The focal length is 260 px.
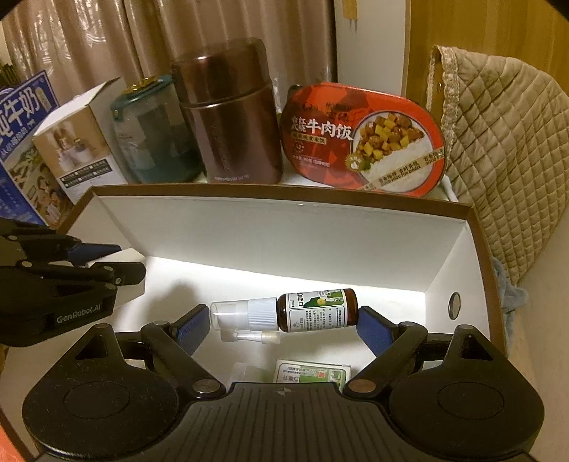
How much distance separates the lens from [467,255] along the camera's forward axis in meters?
0.144

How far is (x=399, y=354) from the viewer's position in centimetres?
7.1

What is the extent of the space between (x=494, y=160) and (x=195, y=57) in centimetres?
43.2

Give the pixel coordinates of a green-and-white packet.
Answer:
[313, 377]

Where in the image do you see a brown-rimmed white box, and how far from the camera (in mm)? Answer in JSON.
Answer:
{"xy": [285, 242], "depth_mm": 212}

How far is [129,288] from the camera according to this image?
6.57 inches

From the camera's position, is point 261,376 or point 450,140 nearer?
point 261,376

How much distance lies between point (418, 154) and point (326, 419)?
11.05 inches

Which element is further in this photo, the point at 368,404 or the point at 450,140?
the point at 450,140

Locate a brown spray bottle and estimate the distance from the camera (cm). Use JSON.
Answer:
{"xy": [313, 311], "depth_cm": 13.0}

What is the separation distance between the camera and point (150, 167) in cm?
33.2

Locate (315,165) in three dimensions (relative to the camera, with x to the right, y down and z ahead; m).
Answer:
(0.040, -0.103, 0.328)

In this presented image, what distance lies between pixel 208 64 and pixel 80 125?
20.5cm

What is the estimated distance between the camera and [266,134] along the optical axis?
29.2 cm

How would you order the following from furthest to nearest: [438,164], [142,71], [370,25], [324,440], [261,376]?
1. [142,71]
2. [370,25]
3. [438,164]
4. [261,376]
5. [324,440]

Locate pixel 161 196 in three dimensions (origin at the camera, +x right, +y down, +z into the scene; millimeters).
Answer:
(-100, -41, 200)

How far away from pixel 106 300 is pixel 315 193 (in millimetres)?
144

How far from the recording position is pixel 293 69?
3.256 feet

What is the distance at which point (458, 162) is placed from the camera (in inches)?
12.86

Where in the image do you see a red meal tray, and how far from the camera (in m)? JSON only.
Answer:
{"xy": [363, 142], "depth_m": 0.278}

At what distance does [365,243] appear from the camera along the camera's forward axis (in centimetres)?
19.2
